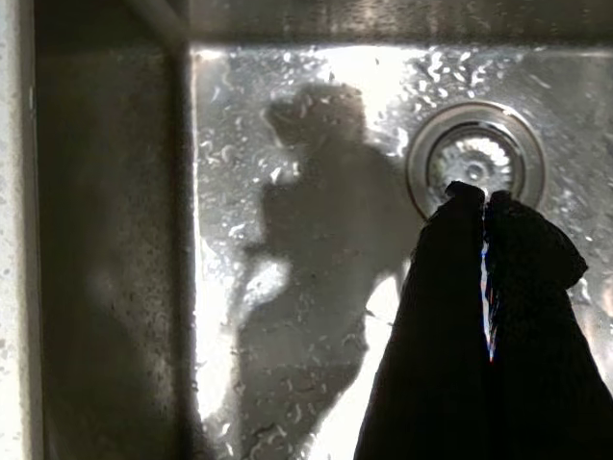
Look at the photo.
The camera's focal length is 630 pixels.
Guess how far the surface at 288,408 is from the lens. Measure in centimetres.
Approximately 51.1 cm
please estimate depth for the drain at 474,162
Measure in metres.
Approximately 0.506 m
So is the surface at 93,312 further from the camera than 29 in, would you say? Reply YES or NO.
NO
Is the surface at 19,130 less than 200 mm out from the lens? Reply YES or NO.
NO
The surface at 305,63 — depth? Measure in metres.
Approximately 0.523 m
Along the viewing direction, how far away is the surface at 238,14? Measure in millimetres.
Approximately 480 mm
